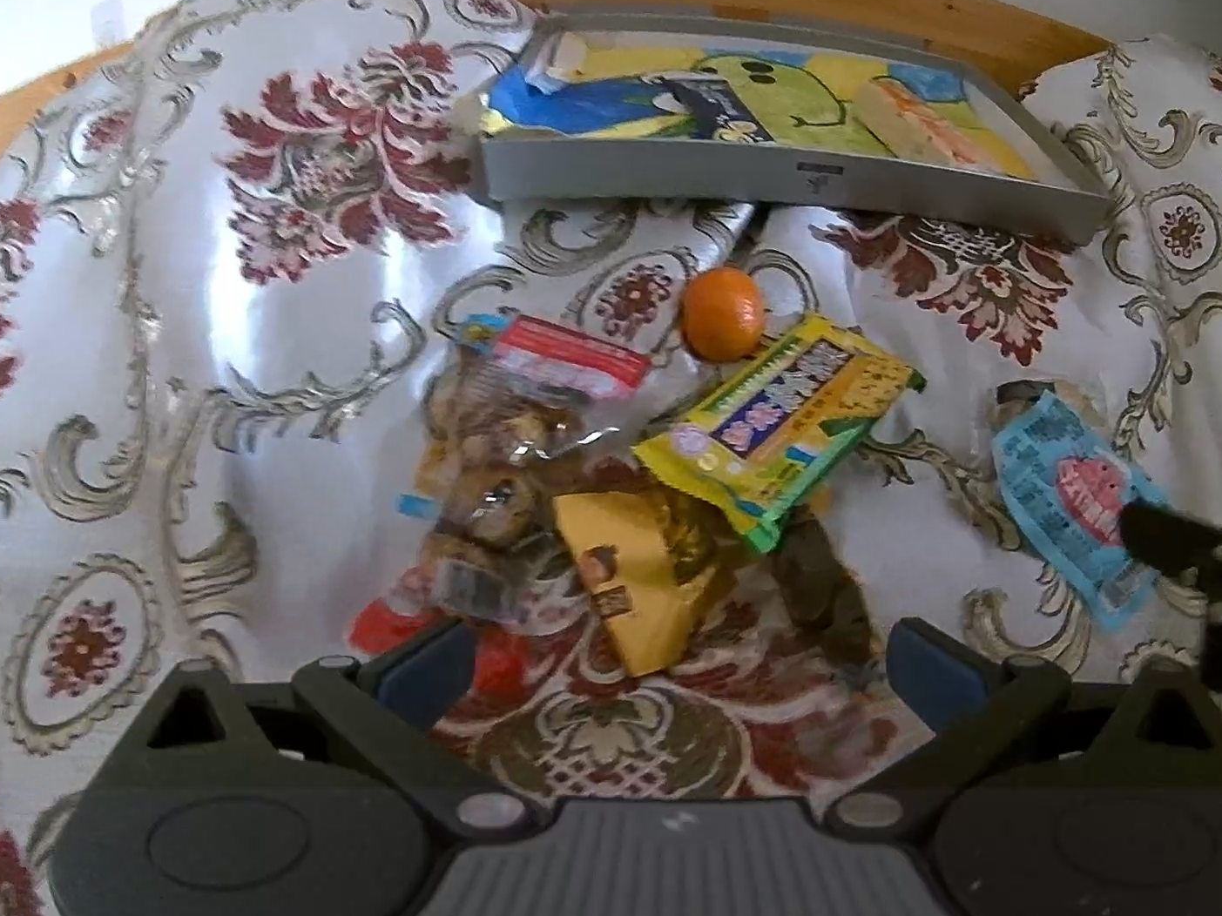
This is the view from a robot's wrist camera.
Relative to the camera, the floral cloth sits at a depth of 0.22 m.
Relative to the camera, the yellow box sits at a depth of 0.20 m.
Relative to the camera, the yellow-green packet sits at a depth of 0.22 m.
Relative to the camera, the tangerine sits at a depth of 0.24 m.
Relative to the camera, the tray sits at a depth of 0.29 m.
